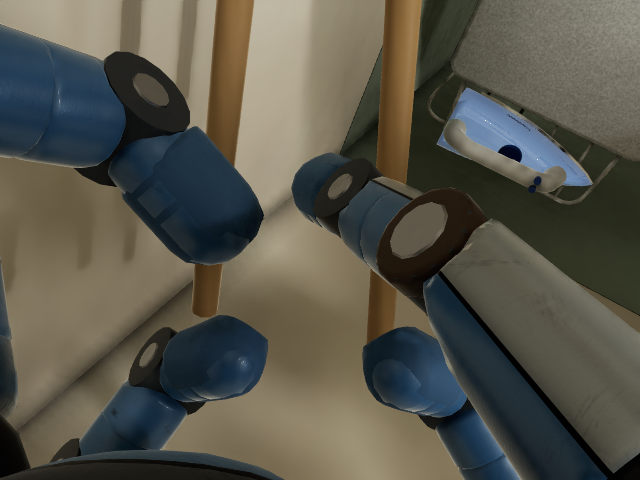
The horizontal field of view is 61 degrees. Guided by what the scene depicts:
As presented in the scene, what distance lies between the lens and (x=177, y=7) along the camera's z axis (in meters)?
0.35

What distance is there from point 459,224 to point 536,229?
3.279 ft

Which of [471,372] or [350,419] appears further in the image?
[350,419]

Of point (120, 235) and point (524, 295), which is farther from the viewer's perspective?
point (120, 235)

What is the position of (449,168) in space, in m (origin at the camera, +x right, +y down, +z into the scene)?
(0.261, -0.144, 1.103)

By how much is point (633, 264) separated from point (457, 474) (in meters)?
0.69

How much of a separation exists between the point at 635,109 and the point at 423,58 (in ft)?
1.68

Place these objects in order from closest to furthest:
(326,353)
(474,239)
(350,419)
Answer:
(474,239) → (350,419) → (326,353)

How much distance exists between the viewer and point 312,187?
15.1 centimetres

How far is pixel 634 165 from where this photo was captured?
4.949 feet

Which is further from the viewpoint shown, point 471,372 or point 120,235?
point 120,235

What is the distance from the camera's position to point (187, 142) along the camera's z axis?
10.8 centimetres

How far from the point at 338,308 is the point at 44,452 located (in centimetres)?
35.4

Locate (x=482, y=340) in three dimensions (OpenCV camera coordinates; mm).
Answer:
(22, 14, 75)

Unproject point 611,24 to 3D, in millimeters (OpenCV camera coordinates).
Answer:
(456, -337, 854)

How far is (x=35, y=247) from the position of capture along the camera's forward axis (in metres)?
0.35

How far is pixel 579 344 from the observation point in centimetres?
6.6

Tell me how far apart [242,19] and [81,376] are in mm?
392

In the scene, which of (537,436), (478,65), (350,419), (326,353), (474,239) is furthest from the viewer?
(478,65)

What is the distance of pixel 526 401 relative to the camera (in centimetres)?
6.5

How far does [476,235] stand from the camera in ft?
0.30

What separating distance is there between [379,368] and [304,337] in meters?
0.49

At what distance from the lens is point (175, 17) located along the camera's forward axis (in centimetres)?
35.6
